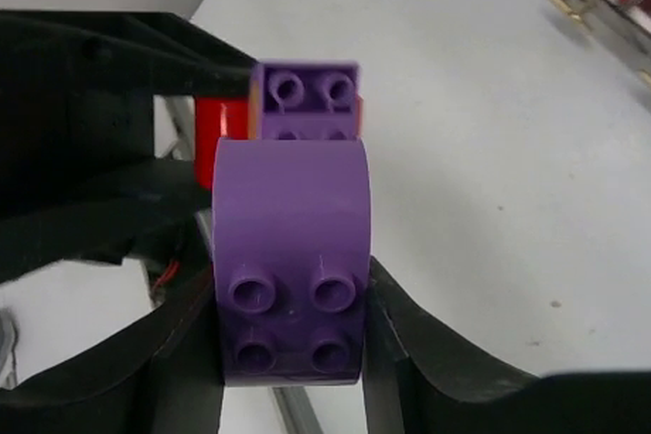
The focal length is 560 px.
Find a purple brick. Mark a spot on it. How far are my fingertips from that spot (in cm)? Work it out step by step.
Where the fingertips would meet: pixel (295, 270), depth: about 14.9 cm
Purple brick: pixel (289, 200), depth: about 11.7 cm
Forward = object depth - fingertip depth = 11.7 - 14.9 = -3.2 cm
Right of the fingertips: about 0.0 cm
Down from the fingertips: about -1.9 cm
Straight-line distance = sqrt(forward^2 + right^2 + down^2) = sqrt((-3.2)^2 + 0.0^2 + (-1.9)^2) = 3.7 cm
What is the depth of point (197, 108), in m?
0.203
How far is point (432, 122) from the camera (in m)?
0.419
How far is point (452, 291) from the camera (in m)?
0.381
